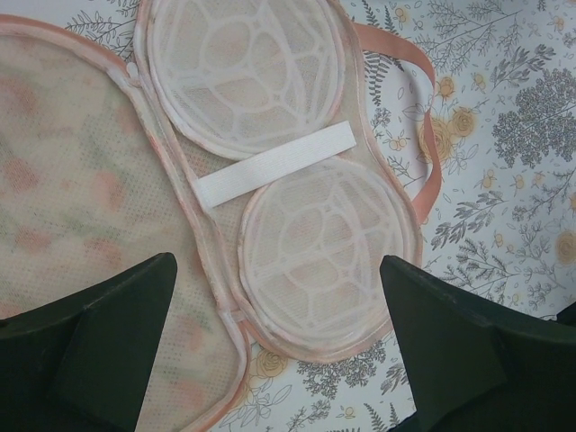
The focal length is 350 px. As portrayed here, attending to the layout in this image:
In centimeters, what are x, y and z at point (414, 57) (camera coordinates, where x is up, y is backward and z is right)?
(14.8, -31.9, 12.2)

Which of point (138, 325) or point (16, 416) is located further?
point (138, 325)

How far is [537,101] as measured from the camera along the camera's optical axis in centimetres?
38.6

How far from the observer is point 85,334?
0.082 m

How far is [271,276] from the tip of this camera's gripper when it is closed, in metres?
0.127

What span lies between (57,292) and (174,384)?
0.347 ft

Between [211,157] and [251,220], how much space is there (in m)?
0.055

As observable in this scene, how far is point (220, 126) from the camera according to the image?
0.259m

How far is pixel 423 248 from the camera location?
0.336m

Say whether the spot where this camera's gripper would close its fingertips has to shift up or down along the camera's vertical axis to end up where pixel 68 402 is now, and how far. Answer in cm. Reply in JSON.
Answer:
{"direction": "down", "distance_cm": 2.2}

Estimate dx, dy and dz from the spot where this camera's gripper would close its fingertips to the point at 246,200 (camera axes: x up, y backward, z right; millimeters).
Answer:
(32, -119, -25)

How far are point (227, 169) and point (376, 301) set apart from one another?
0.164 metres

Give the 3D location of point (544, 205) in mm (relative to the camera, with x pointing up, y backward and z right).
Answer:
(15, -389, 294)

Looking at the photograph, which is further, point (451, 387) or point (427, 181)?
point (427, 181)

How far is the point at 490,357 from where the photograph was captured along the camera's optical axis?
2.86 inches

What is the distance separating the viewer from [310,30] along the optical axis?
0.292 meters

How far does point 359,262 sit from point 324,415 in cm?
13.5

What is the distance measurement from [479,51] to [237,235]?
0.314 metres

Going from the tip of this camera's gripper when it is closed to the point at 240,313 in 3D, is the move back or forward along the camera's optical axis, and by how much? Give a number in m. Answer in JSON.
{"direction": "forward", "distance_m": 0.110}

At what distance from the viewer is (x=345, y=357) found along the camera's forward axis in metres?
0.281

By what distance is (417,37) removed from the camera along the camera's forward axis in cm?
33.4

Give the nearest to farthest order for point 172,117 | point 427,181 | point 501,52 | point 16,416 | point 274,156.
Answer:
point 16,416 → point 172,117 → point 274,156 → point 427,181 → point 501,52

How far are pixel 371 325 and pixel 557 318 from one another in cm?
26.6

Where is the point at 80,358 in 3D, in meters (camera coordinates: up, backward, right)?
(-0.032, -0.080, -0.046)

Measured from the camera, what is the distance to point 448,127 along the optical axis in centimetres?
34.5

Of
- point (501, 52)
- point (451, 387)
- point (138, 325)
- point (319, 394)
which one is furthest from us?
point (501, 52)

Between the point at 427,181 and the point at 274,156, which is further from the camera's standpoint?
the point at 427,181
